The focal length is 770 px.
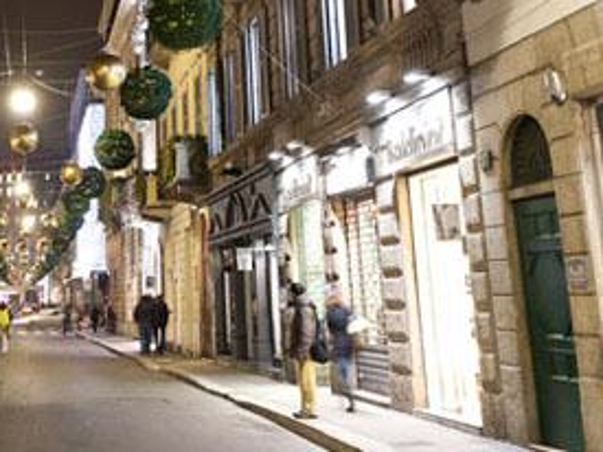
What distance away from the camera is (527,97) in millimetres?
9918

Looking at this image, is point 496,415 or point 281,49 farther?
point 281,49

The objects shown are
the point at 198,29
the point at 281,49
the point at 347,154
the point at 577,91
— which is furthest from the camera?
the point at 281,49

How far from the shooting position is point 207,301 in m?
24.3

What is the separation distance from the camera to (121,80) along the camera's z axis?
16.4 m

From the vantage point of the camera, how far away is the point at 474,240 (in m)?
10.9

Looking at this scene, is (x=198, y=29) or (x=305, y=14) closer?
(x=198, y=29)

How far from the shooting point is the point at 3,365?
21.1 metres

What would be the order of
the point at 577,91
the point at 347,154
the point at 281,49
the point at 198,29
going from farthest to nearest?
1. the point at 281,49
2. the point at 347,154
3. the point at 198,29
4. the point at 577,91

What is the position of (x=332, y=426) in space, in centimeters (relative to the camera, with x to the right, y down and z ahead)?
(23, 265, 1092)

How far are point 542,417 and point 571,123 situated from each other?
335 cm

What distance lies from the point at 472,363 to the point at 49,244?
42.8m

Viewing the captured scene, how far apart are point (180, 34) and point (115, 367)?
1207 centimetres

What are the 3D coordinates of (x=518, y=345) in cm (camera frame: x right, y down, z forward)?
(224, 137, 1028)

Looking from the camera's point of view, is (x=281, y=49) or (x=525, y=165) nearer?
(x=525, y=165)

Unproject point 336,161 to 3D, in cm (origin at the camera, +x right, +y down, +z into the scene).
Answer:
(42, -119, 1507)

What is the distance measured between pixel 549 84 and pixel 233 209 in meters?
12.6

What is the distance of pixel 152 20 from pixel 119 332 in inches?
1409

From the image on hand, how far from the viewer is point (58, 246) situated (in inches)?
1779

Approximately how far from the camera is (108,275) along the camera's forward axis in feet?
171

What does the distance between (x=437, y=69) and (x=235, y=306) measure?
1186cm

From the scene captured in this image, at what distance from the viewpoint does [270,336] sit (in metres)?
18.9

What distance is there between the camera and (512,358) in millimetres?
10384
